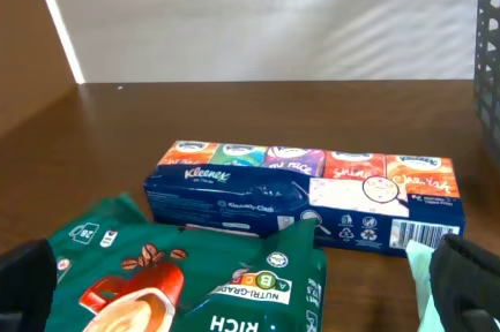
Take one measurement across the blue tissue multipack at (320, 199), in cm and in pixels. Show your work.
Physical span ≈ 26.6 cm
Endpoints: (144, 188), (462, 209)
Apparent span = sqrt((462 - 144)^2 + (209 - 188)^2) = 319 px
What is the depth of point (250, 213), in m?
0.322
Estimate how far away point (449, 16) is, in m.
0.529
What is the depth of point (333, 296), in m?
0.276
